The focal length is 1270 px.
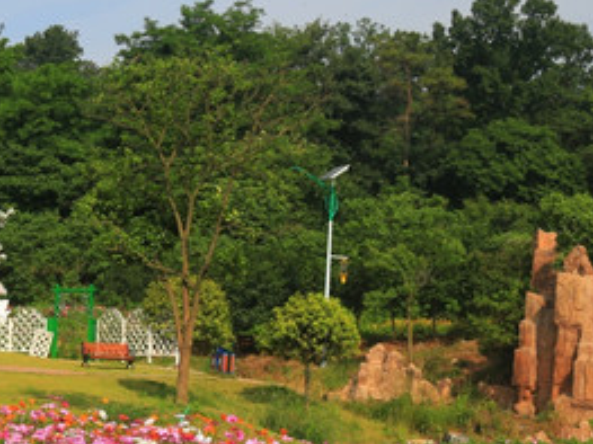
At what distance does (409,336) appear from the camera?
42569mm

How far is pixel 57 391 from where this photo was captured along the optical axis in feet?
76.3

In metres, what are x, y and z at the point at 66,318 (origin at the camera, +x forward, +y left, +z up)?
(40.25, 7.36, -3.13)

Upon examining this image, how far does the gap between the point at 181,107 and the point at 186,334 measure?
15.7ft

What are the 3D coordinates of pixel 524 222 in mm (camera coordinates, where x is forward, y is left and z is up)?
(52795, -9097, 11)

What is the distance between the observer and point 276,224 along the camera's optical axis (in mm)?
50318

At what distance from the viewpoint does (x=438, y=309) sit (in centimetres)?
4556

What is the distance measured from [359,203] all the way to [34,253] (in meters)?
15.4

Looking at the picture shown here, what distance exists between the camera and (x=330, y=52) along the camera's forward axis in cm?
7220

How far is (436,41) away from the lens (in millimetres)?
75954

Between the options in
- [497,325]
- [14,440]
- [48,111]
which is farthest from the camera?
[48,111]

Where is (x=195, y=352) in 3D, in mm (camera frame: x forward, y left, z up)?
(42643, 3404, -4399)

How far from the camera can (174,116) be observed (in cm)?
2639

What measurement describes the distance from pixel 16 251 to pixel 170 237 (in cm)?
2048

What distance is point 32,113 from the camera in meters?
57.3

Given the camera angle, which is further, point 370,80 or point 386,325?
point 370,80

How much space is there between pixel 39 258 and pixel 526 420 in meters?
24.4

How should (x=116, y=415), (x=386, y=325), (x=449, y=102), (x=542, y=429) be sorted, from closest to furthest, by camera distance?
(x=116, y=415), (x=542, y=429), (x=386, y=325), (x=449, y=102)

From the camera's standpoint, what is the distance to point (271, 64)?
61339 mm

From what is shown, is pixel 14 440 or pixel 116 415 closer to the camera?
pixel 14 440

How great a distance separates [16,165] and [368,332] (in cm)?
1758

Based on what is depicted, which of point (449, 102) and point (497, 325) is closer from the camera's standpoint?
point (497, 325)

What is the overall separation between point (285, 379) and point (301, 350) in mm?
7413
